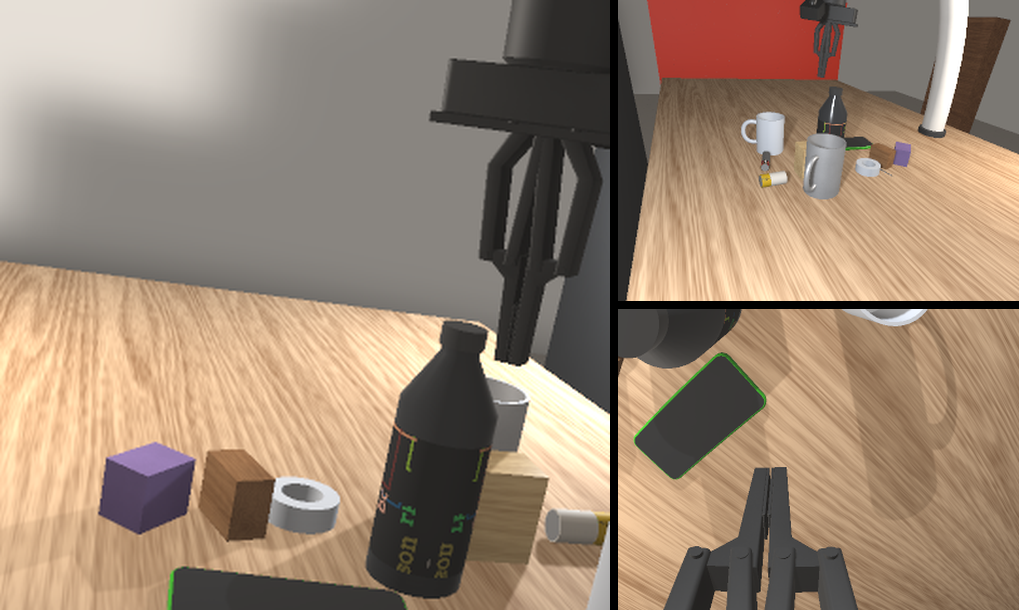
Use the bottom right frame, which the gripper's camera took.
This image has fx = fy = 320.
> I want to know how far pixel (642, 405) is from the camera. (in inches) A rough figure will do. Digits only.
12
> please estimate depth for the phone located at (700, 416)
(in inches) A rough figure will do. Digits only.
12
> Am I right that pixel (967, 488) is closer to the camera than pixel (938, 356), or not?
No
> need distance the bottle located at (685, 309) to the phone located at (700, 416)
(in inches) A rough figure will do. Digits only.
7
> Who's closer to the camera, pixel (676, 327) or pixel (889, 420)?
pixel (676, 327)
> depth of the bottle located at (685, 309)
(in inches) A rough figure will do. Digits only.
5
> How much distance separates the camera from pixel (699, 324), in inches? A rough figure will do. Digits only.
6
> Judging from the image, how far is pixel (642, 405) from pixel (676, 327), in inches? A rough figure will do. Digits only.
8
